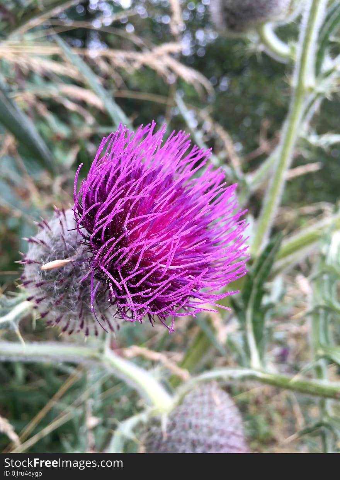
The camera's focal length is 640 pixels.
Planning a pinch grasp on the magenta floret: how wide is it, in cm? Just the number.

4.7

Planning a pinch grasp on the green leaf near (255, 296): how wide is it, in cm? Just the number.

1.2

How do the thistle bud near (63, 278) and the green leaf near (255, 296) compare, which is closer to the camera?

thistle bud

Find the distance between the magenta floret near (159, 226) and the green leaf near (255, 296). Report lengths in cm. Just the number.

5.3

